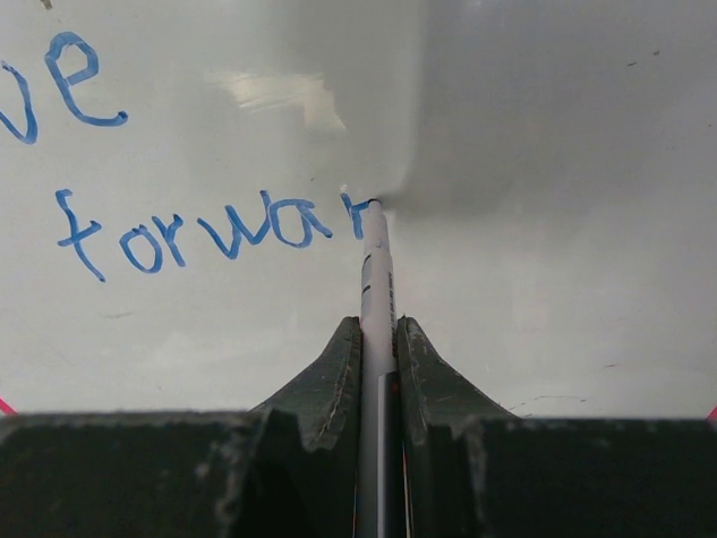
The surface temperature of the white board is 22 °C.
Depth to point (571, 325), please.
224 millimetres

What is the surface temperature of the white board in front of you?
The white board's surface temperature is 22 °C.

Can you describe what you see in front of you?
I see a shiny white surface with blue handwriting on it, including the letters 'forwar'. My two dark gripper fingers hold a slim white marker whose tip is at the end of the writing. There are also a few small dark smudges on the surface.

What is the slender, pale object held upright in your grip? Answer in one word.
Marker

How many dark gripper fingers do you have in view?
There are two dark gripper fingers in view.

